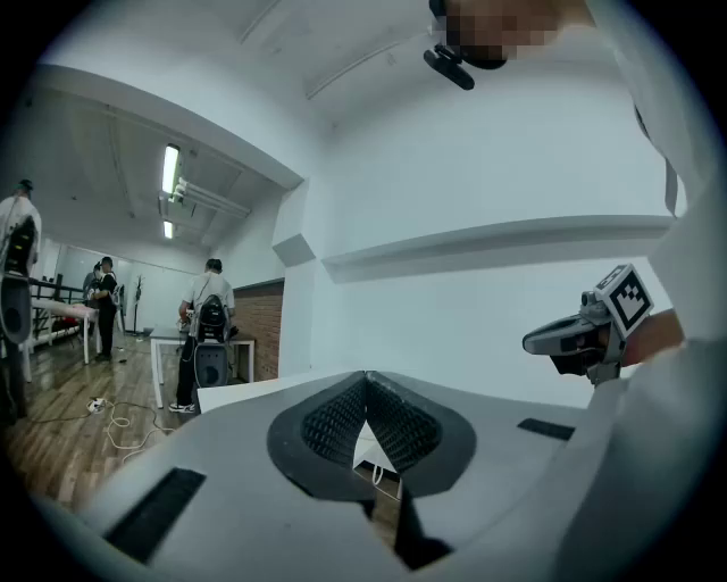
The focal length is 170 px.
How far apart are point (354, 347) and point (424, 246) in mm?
795

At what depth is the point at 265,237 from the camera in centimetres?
204.1

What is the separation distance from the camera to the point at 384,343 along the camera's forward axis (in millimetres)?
1026

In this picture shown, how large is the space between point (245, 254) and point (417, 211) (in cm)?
260.3

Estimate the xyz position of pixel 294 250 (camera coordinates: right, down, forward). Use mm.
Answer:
(-516, -284, 1252)

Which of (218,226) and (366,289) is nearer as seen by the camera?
(366,289)

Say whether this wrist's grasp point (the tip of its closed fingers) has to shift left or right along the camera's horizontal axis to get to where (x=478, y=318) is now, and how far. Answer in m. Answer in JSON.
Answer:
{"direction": "right", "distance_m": 0.577}

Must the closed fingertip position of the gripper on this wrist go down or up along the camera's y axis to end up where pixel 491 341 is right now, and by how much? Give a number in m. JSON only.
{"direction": "down", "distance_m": 0.211}

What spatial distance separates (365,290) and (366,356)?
1.451 feet

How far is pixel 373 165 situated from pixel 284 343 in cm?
155.0

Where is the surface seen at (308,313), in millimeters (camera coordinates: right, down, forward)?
(-375, 179, 1163)

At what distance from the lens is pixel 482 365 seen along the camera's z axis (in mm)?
705

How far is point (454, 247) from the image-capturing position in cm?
88.2

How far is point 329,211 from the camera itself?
1.29 meters

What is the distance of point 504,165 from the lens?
62.2 centimetres

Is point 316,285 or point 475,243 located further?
point 316,285

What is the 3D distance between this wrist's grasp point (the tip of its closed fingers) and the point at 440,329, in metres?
0.87

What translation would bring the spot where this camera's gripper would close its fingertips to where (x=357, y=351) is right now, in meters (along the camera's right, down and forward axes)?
(-0.041, 0.382, 1.010)

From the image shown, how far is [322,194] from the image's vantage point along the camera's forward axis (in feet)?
4.24

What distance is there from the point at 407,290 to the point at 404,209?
18.57 inches

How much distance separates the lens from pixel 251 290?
231.4cm

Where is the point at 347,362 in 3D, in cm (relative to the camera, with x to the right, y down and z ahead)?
(-10.6, 52.5, 115.0)

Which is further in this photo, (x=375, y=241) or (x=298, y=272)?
(x=298, y=272)

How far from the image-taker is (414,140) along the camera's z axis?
37.91 inches

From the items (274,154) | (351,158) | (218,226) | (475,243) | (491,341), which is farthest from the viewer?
(218,226)

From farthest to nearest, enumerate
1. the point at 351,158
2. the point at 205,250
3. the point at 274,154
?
1. the point at 205,250
2. the point at 351,158
3. the point at 274,154

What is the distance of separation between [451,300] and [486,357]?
0.34m
